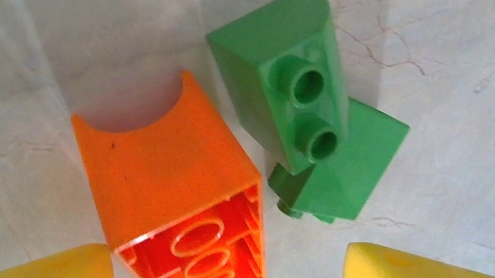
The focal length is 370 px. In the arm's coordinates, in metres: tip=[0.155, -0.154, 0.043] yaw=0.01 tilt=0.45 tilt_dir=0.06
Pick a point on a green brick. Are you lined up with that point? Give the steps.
Green brick: at (277, 55)
Spot straight below the gripper: (227, 261)
Error right in the image ≈ 0.012 m
Error up in the image ≈ 0.052 m
Image right, in the arm's axes = (cos(yaw), sin(yaw)) = (cos(0.01), sin(0.01)) = (1.000, 0.010)
Image up, in the arm's axes = (-sin(yaw), cos(yaw)) = (-0.010, 1.000)
Move = error right * image right + error up * image up = 0.012 * (1.000, 0.010) + 0.052 * (-0.010, 1.000) = (0.011, 0.052) m
New position = tip + move = (0.155, -0.154) + (0.011, 0.052) = (0.166, -0.102) m
Length of the move = sqrt(0.011^2 + 0.052^2) = 0.053 m
Lined up (within 0.02 m)? 0.053 >= 0.02, so no
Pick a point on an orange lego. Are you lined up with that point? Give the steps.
Orange lego: at (176, 185)
Spot straight below the gripper: (227, 261)
Error right in the image ≈ -0.013 m
Error up in the image ≈ 0.031 m
Image right, in the arm's axes = (cos(yaw), sin(yaw)) = (cos(0.01), sin(0.01)) = (1.000, 0.010)
Image up, in the arm's axes = (-sin(yaw), cos(yaw)) = (-0.010, 1.000)
Move = error right * image right + error up * image up = -0.013 * (1.000, 0.010) + 0.031 * (-0.010, 1.000) = (-0.013, 0.031) m
New position = tip + move = (0.155, -0.154) + (-0.013, 0.031) = (0.142, -0.123) m
Length of the move = sqrt((-0.013)^2 + 0.031^2) = 0.034 m
Lined up (within 0.02 m)? 0.034 >= 0.02, so no
